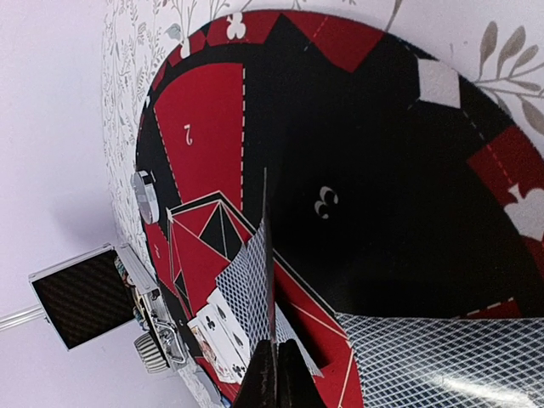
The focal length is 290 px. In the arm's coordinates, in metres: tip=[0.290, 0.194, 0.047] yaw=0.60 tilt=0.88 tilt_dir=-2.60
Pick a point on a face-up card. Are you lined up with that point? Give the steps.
Face-up card: at (236, 335)
Going straight down, the gripper lands at: (342, 304)
Gap right in the image ~ -0.086 m
Gap up in the image ~ -0.088 m
Image right, in the arm's axes = (cos(yaw), sin(yaw)) = (cos(0.60), sin(0.60)) = (0.825, 0.565)
Image up, in the arm's axes = (-sin(yaw), cos(yaw)) = (-0.565, 0.825)
Move = gap right * image right + gap up * image up = -0.086 * (0.825, 0.565) + (-0.088) * (-0.565, 0.825) = (-0.021, -0.121) m
New position = tip + move = (0.290, 0.194) + (-0.021, -0.121) = (0.269, 0.073) m
Distance to move = sqrt((-0.021)**2 + (-0.121)**2) = 0.123 m
Lined up (within 0.02 m)? 0.123 >= 0.02, so no
